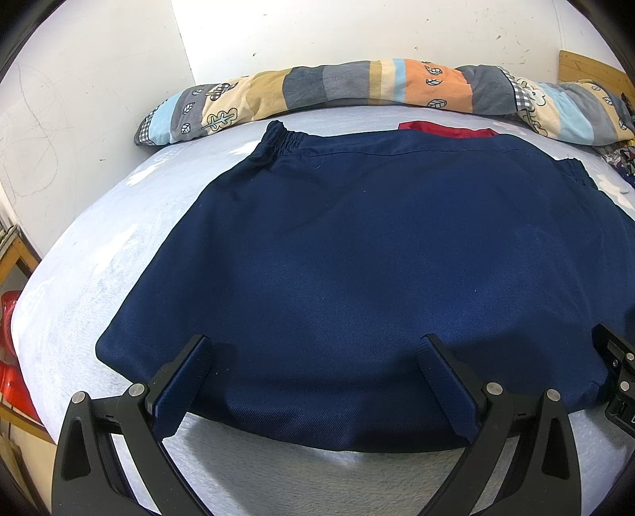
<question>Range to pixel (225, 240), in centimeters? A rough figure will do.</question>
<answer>17</answer>
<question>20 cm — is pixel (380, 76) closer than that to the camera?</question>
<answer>nope</answer>
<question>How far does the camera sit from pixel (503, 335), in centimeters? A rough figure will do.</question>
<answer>9</answer>
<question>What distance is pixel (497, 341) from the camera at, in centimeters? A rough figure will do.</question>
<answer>9</answer>
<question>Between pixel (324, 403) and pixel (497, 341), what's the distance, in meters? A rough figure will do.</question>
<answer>0.09</answer>
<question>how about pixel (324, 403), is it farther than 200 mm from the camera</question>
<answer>nope</answer>
